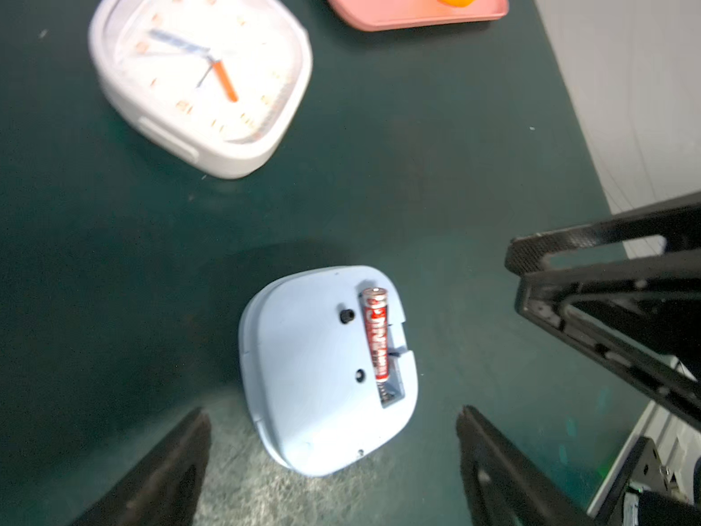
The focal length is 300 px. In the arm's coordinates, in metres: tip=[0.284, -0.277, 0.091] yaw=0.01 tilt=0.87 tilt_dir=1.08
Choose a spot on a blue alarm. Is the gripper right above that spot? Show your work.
Blue alarm: pixel (312, 370)
Going straight down, the gripper lands at: (288, 408)
Gap right in the image ≈ 0.011 m
Gap up in the image ≈ 0.014 m
Image right, in the arm's axes = (cos(yaw), sin(yaw)) = (cos(0.01), sin(0.01)) = (1.000, 0.010)
Image up, in the arm's axes = (-sin(yaw), cos(yaw)) = (-0.010, 1.000)
Move = gap right · image right + gap up · image up = 0.011 · (1.000, 0.010) + 0.014 · (-0.010, 1.000) = (0.011, 0.014) m
Goal = tip + move = (0.284, -0.277) + (0.011, 0.014) = (0.295, -0.263) m
Distance to move = √(0.011² + 0.014²) = 0.018 m
Lined up (within 0.02 m)? 0.018 < 0.02, so yes
